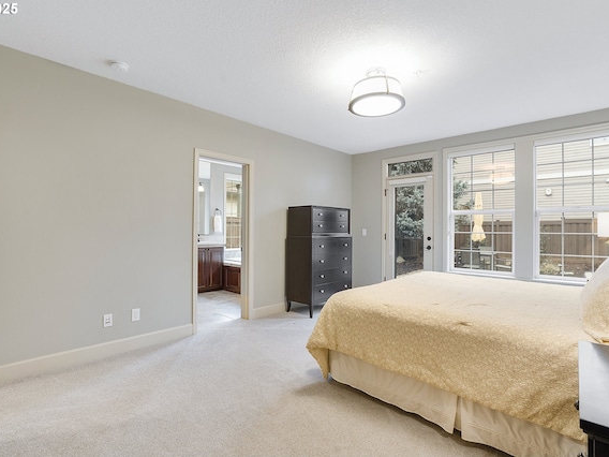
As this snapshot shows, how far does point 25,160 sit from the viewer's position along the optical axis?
100 inches

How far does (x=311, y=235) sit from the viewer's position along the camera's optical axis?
14.0 ft

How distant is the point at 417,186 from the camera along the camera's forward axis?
504 cm

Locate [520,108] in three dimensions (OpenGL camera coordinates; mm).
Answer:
(2390, 1320, -3485)

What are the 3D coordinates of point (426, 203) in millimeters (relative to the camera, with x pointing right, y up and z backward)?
(1883, 388, -4904)

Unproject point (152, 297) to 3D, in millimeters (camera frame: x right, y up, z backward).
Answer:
(-1517, -694, -3255)

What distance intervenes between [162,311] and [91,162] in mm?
1559

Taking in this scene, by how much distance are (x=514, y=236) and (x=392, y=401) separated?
10.4 ft

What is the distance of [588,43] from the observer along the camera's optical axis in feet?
7.32

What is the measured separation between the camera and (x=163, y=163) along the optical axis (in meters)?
3.33

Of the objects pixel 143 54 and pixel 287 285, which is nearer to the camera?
pixel 143 54

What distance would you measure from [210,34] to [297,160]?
8.58ft

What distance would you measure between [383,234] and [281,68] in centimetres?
340

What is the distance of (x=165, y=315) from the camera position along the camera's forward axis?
335 centimetres

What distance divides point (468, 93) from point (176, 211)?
10.5 feet

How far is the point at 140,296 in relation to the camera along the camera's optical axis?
10.4ft

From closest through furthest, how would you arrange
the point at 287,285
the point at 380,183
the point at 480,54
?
the point at 480,54 → the point at 287,285 → the point at 380,183

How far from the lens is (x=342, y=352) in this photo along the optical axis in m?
2.31

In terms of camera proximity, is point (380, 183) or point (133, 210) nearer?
point (133, 210)

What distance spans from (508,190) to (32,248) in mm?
5186

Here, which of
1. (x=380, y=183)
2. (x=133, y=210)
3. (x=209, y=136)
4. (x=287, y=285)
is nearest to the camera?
(x=133, y=210)

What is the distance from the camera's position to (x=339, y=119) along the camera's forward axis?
3950mm

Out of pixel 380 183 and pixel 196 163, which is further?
pixel 380 183
